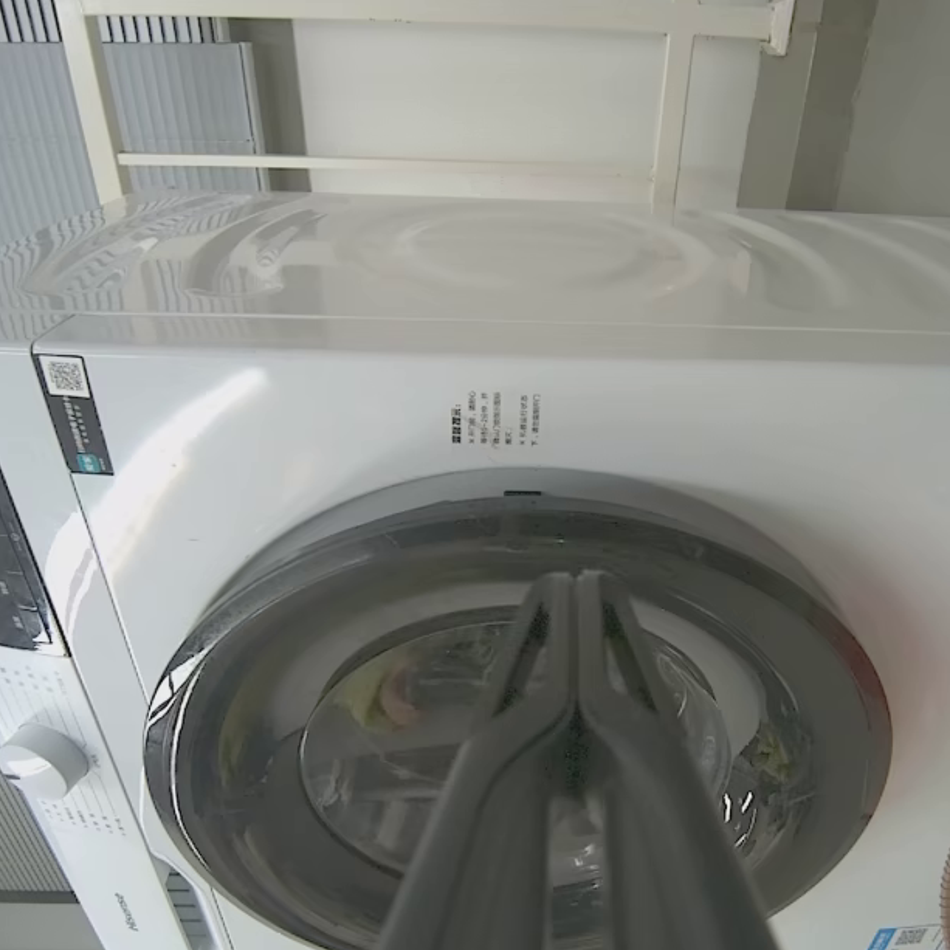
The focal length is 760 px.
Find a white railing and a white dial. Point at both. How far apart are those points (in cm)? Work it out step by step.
White railing: pixel (681, 19), depth: about 90.0 cm
White dial: pixel (39, 758), depth: about 47.0 cm
Gap across the image: about 87.9 cm
Depth gap = 90.0 - 47.0 = 43.0 cm
Straight-line distance = sqrt(gap across the image^2 + depth gap^2) = sqrt(87.9^2 + 43.0^2) = 97.9 cm
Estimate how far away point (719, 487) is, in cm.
38.6
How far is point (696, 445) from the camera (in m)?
0.37
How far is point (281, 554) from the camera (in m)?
0.37
